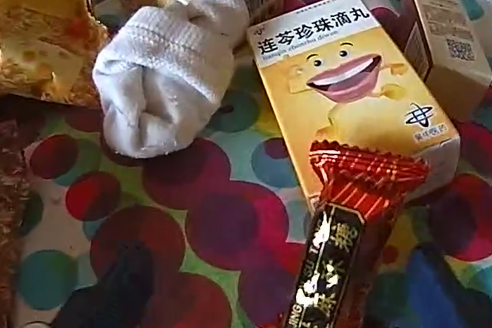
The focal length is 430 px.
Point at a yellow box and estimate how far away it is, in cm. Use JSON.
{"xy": [335, 75], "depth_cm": 14.9}
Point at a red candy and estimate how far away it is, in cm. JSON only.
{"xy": [366, 187], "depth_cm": 10.8}
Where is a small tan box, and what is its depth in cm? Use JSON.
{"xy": [445, 53], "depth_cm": 16.5}
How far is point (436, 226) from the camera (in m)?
0.146
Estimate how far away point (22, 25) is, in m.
0.163
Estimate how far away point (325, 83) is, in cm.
14.7
